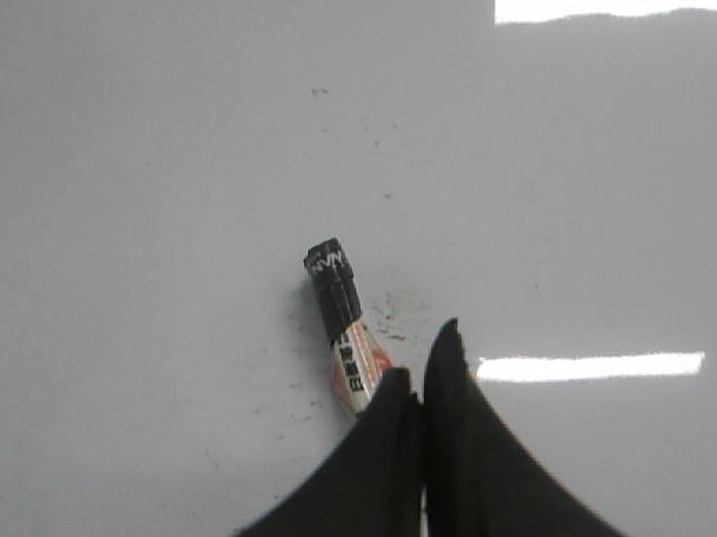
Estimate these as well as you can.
Along the gripper's pointing direction, how far is the fingertip plane from the short marker seen at (339,312)? Answer: 7.5 inches
Is the target, the short marker seen at (339,312), left or right of where the fingers are? Answer: left
